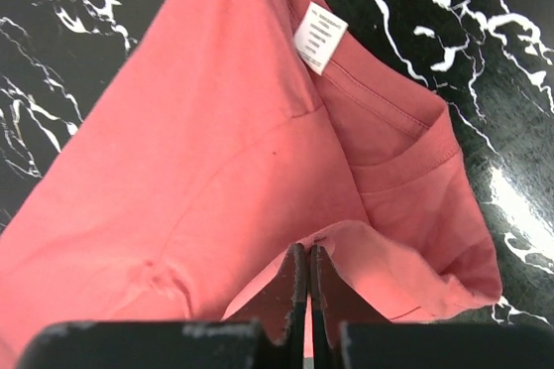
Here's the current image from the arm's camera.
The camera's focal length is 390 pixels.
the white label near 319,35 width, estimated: 2.6 centimeters.
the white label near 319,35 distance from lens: 23.4 centimeters.
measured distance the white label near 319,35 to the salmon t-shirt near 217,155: 11.2 centimeters.
